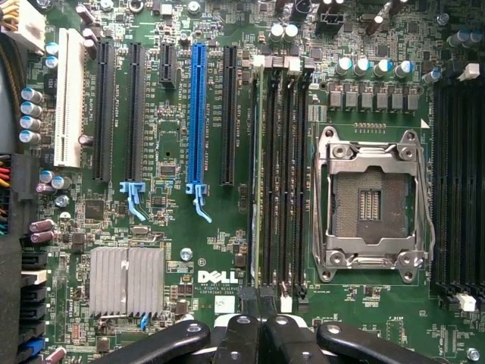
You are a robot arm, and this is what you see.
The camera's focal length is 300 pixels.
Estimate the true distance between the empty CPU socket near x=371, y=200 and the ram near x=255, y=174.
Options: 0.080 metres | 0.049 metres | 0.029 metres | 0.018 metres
0.080 metres
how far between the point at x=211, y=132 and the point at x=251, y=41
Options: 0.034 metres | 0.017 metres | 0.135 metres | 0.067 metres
0.067 metres
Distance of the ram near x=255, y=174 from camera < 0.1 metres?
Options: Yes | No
No
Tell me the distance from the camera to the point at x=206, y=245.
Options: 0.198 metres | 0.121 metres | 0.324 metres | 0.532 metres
0.198 metres
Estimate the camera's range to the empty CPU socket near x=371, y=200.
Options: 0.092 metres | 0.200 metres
0.200 metres
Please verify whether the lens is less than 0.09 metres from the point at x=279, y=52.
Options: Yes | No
No
